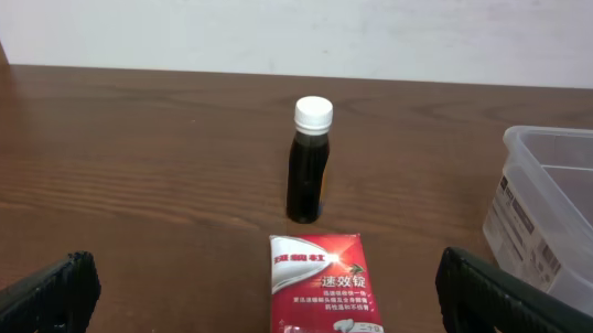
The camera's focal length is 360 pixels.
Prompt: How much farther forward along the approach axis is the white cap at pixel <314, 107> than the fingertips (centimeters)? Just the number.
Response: 19.2

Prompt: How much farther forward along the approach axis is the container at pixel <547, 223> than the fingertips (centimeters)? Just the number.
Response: 11.1

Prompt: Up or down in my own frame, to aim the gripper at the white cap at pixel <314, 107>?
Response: down

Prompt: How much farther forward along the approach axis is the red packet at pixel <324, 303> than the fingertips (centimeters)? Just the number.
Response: 8.6

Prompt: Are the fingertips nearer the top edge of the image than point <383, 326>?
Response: yes

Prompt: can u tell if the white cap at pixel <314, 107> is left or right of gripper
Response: right

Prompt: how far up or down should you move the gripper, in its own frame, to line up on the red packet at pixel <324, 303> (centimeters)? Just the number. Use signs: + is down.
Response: 11.8

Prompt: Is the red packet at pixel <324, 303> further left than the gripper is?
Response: no

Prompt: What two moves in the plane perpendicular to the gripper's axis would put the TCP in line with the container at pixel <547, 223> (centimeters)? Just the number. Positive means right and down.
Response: [18.6, 7.6]

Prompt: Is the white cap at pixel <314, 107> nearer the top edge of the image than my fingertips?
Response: yes

